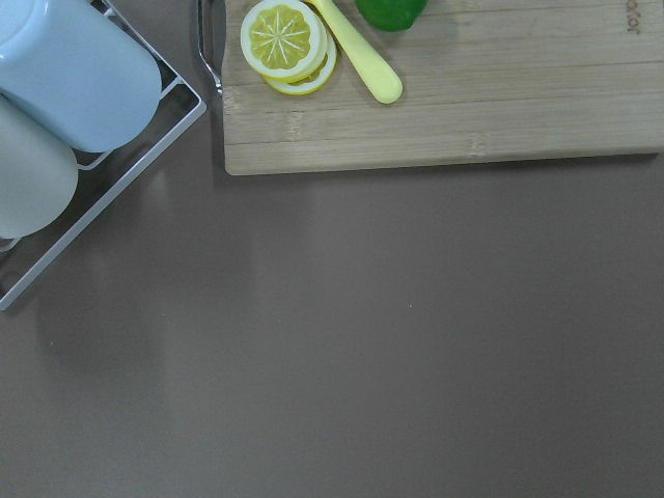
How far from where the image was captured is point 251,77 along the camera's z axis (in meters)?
0.363

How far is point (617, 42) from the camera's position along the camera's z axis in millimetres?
354

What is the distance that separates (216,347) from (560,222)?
28.0cm

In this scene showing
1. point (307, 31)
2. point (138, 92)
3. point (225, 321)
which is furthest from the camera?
point (225, 321)

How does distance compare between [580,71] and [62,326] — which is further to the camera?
[62,326]

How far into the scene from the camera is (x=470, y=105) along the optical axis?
0.356 m

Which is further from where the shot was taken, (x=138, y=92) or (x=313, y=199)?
(x=313, y=199)

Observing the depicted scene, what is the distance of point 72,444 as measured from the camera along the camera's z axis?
37.3 cm

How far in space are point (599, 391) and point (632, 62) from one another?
0.245 m

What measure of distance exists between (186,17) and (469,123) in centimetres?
23.8

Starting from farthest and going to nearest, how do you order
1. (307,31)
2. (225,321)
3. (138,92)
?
(225,321) > (307,31) > (138,92)

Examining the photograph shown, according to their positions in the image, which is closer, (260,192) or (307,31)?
(307,31)

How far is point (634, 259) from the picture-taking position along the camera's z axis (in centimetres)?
36.2

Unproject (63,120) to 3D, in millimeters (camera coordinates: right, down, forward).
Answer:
(-148, -72, 266)

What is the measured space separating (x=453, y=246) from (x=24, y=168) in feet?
0.933

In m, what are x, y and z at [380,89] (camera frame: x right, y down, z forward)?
(0.035, -0.117, 0.349)

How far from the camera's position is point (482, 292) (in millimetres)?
365

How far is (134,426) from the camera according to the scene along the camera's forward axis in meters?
0.372

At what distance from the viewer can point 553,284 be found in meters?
0.363

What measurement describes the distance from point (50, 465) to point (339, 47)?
391 mm

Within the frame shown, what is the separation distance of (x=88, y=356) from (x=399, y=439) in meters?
0.249

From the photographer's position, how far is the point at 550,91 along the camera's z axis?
0.354 m

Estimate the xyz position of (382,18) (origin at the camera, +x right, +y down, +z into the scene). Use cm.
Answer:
(3.5, -16.2, 33.5)
